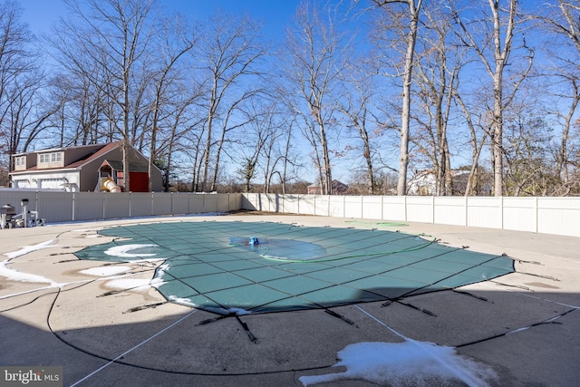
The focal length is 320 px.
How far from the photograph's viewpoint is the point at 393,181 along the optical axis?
33094mm

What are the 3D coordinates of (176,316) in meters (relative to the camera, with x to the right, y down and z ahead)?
(-1.13, 1.22, 3.17)

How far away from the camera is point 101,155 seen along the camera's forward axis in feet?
77.7

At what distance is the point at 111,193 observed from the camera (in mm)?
16312

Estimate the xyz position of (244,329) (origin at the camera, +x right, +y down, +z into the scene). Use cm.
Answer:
(-41, 122, 288)

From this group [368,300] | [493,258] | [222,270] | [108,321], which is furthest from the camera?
[493,258]

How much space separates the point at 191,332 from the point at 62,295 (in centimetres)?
211

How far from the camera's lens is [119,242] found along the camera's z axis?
26.0 feet

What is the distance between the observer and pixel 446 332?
2895 millimetres

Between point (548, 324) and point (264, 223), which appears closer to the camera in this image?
point (548, 324)

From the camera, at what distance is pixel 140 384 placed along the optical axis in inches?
79.7

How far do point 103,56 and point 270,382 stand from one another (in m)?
20.6

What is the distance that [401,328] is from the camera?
117 inches

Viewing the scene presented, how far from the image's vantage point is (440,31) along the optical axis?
1705cm

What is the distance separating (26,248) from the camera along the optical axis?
7.12 m

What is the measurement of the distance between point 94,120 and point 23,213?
18491 millimetres

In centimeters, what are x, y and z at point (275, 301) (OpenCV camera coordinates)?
(-17, 123, 366)

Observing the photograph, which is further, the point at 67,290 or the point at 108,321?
the point at 67,290

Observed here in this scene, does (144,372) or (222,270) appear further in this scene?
(222,270)

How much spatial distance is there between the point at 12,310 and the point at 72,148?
25.1 meters

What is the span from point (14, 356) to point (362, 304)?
310 cm

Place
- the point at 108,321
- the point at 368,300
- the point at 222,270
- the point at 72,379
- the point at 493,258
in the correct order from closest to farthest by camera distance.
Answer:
the point at 72,379 < the point at 108,321 < the point at 368,300 < the point at 222,270 < the point at 493,258

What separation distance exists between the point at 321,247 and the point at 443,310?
13.6 ft
